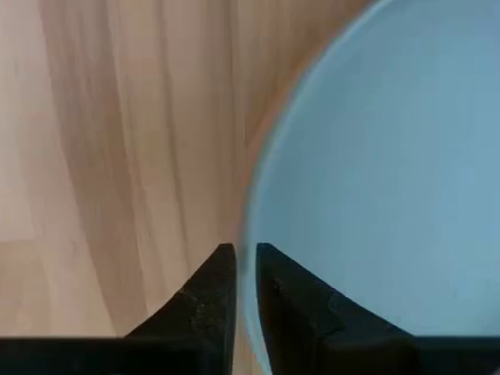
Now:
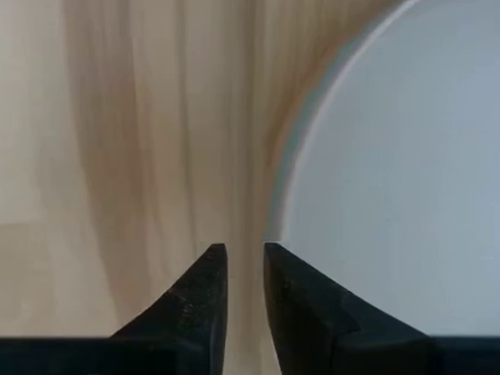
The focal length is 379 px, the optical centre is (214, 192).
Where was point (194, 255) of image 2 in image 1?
[187, 257]
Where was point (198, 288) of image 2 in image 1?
on the gripper
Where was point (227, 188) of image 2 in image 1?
[216, 188]
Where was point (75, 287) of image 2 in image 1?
[71, 294]
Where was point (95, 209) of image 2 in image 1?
[84, 217]
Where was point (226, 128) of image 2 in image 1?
[210, 127]
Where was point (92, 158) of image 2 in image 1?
[76, 167]
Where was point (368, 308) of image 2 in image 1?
on the gripper
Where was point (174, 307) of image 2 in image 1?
on the gripper
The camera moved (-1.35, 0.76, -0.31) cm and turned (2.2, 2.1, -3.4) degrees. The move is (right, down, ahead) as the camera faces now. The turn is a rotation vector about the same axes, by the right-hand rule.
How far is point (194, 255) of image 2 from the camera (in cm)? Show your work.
Same point in image 1: (187, 257)
Lens distortion: small
Without the rotation = (187, 257) rotated by (-2.2, -2.1, 3.4) degrees = (168, 270)
Parallax in x = 168 - 194 = -26 px
Pixels from centre = 168 - 214 = -46 px
Depth = (focal length * move right - pixels from centre * move ahead) / parallax = (379 * (-1.35) - (-46) * (-0.31)) / (-26) = (-511.65 - 14.26) / (-26) = -525.91 / (-26) = 20.2 cm
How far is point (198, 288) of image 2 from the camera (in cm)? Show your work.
Same point in image 1: it moves with the camera, so can't triangulate
Depth ≈ 7.6 cm
